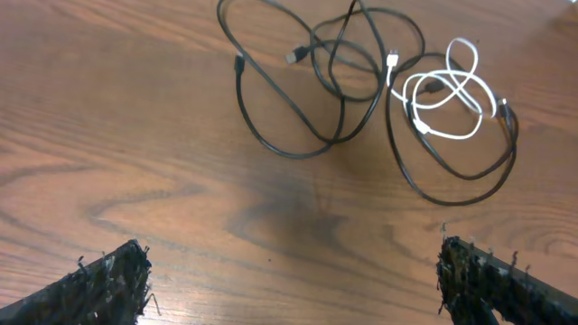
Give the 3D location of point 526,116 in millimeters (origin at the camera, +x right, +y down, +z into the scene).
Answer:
(365, -69, 440)

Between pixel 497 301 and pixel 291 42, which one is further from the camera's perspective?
pixel 291 42

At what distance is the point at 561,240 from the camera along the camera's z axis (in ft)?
1.212

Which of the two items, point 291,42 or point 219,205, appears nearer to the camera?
point 219,205

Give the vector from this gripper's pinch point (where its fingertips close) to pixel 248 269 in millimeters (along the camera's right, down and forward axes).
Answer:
(-37, 73, 196)

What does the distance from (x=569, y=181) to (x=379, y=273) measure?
32.5 centimetres

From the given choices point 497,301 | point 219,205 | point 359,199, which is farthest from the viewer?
point 359,199

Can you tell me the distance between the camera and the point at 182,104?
0.343m

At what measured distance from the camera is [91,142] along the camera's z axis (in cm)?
30.8

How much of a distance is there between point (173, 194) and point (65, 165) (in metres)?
0.112

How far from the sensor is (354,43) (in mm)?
426

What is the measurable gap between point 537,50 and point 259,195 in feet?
1.809

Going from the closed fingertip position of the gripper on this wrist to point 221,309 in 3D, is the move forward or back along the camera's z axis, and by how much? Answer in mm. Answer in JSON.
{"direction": "forward", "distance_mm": 179}

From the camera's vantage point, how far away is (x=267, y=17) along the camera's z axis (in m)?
0.417

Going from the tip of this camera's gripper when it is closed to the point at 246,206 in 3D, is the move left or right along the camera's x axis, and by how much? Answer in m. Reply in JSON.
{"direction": "left", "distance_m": 0.043}

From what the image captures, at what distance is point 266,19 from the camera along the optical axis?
415mm

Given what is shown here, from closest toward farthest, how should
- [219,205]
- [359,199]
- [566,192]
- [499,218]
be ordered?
[219,205] < [359,199] < [499,218] < [566,192]

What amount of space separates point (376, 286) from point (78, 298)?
11.67 inches

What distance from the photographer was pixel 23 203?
0.275 m

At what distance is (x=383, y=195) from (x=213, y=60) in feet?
0.885

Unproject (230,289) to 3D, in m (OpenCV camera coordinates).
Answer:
(-0.054, 0.124, 0.281)

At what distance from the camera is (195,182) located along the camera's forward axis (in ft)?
1.025

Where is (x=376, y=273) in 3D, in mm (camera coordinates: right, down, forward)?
(96, 120, 312)

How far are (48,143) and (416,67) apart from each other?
47.6 centimetres

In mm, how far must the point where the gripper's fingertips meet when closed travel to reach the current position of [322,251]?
227

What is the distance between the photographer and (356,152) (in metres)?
0.362
